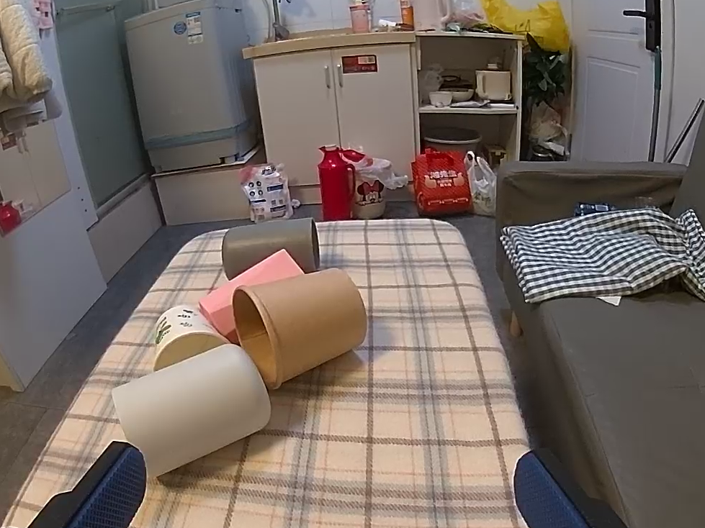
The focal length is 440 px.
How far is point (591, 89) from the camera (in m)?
1.550
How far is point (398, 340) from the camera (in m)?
0.409
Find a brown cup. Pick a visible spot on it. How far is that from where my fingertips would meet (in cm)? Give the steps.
Where the fingertips would meet: at (336, 443), depth ≈ 12.9 cm
Brown cup: at (294, 325), depth ≈ 33.3 cm
Ahead = object depth - fingertip depth = 33.3 - 12.9 = 20.4 cm
Right of the fingertips ≈ -3.0 cm
Down from the fingertips ≈ -3.3 cm
Total distance = √(ahead² + right² + down²) = √(20.4² + (-3.0)² + (-3.3)²) = 20.9 cm
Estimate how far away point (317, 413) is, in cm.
34.6
